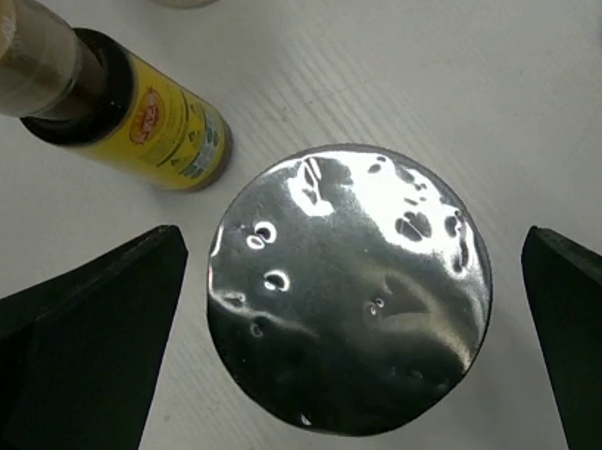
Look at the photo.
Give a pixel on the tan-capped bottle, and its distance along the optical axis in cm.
(x=61, y=88), 14.1 cm
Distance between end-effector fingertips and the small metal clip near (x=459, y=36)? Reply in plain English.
I can't spot any small metal clip.
